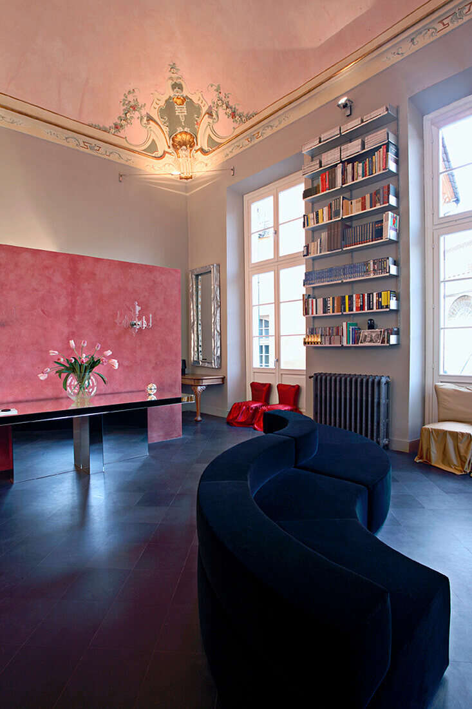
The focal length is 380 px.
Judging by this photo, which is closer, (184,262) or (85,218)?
(85,218)

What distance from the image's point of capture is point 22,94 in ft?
17.8

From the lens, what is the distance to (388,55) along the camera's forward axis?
430 centimetres

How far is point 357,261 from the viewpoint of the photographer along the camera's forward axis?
4.72 metres

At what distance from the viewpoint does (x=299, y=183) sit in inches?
234

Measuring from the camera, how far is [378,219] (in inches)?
173

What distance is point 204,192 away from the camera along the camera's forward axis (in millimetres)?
7117

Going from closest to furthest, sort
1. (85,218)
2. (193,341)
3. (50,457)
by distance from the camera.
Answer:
1. (50,457)
2. (85,218)
3. (193,341)

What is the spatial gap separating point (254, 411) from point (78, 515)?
3561 mm

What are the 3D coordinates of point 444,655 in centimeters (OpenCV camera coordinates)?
(72, 103, 132)

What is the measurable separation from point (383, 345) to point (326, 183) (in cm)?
214

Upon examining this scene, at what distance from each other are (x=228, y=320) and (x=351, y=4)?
14.2 ft

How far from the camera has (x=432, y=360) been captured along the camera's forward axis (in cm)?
438

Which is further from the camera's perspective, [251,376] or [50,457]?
[251,376]

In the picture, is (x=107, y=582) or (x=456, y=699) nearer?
(x=456, y=699)

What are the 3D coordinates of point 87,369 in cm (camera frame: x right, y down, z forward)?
(-153, 15, 395)

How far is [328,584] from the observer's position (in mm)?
994

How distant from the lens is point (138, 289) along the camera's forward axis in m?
4.95

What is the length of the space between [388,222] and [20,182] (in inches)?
202

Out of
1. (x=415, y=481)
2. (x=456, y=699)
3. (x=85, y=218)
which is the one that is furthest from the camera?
(x=85, y=218)

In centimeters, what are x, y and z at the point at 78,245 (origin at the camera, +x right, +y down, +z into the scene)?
(-254, -175, 621)

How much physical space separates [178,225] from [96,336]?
3.61 m

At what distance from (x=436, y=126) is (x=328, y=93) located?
1451mm
